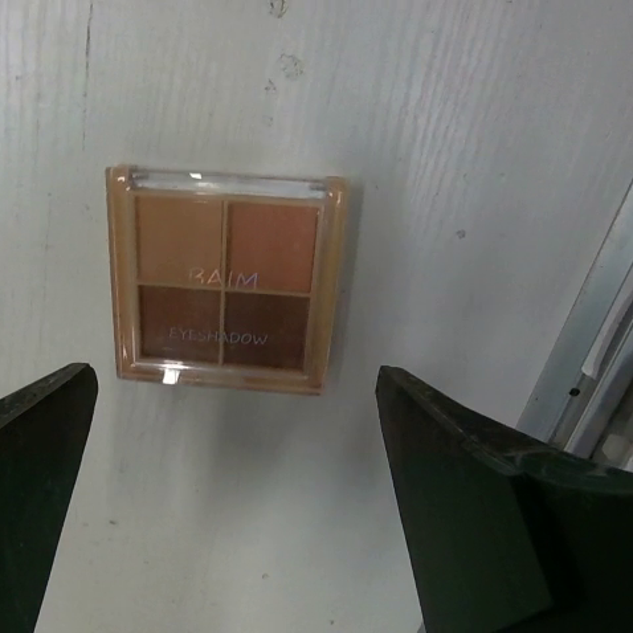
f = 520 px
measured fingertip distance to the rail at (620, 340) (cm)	12
